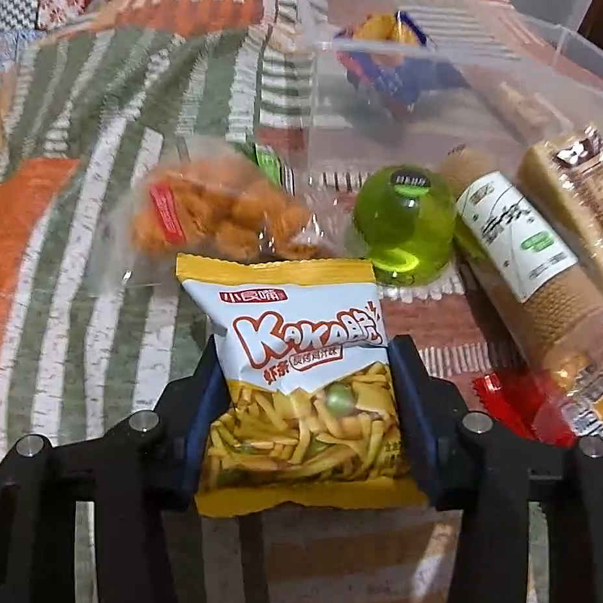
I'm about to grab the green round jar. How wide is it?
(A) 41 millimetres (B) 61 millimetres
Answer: (A) 41 millimetres
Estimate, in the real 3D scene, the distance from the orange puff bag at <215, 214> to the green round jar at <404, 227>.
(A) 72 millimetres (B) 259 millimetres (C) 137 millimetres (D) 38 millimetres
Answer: (A) 72 millimetres
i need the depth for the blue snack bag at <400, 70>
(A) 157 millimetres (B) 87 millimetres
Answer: (A) 157 millimetres
